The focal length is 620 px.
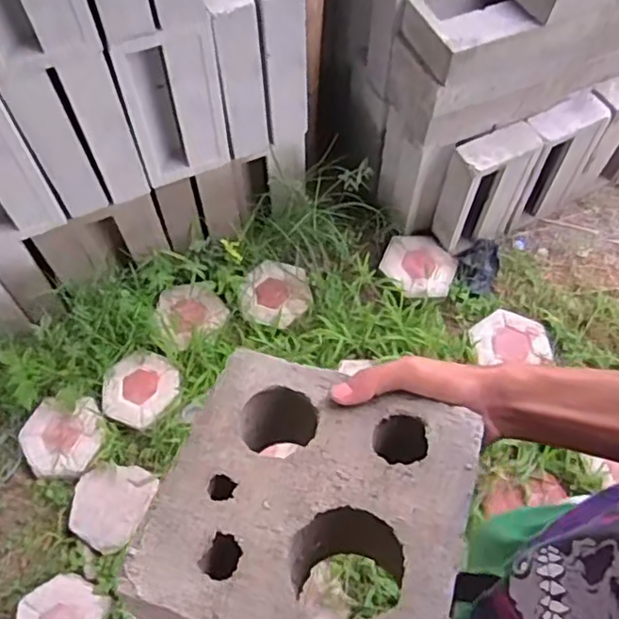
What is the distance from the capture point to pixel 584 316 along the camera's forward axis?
67.30 inches

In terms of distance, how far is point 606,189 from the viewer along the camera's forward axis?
1.924 meters

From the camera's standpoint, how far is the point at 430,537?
0.402 metres

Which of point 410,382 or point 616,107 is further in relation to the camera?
point 616,107

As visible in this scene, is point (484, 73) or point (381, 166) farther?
point (381, 166)

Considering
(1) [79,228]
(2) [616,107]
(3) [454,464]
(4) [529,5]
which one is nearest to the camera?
(3) [454,464]

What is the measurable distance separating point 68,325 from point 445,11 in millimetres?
1128

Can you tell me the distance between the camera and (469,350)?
1.662 meters

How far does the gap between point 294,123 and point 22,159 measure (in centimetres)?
64.1

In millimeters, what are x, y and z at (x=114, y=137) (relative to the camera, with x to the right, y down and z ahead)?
(-419, -371, 1300)

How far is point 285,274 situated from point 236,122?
17.95 inches

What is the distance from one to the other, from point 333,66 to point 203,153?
421 mm

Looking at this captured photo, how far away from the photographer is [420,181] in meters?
1.585

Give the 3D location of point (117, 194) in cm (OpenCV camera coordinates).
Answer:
(-45.3, -27.2, 143.0)

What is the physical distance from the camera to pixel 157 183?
146.3 centimetres

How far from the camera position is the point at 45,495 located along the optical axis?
148.2 cm

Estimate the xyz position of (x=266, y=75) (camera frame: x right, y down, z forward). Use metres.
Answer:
(-0.098, -0.515, 1.348)

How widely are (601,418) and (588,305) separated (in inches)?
54.89

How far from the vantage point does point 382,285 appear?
5.393 feet

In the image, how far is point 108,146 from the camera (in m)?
1.319

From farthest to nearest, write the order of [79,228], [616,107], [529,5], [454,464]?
[616,107], [79,228], [529,5], [454,464]

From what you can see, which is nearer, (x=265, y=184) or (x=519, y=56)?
(x=519, y=56)

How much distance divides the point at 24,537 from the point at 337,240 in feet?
3.445
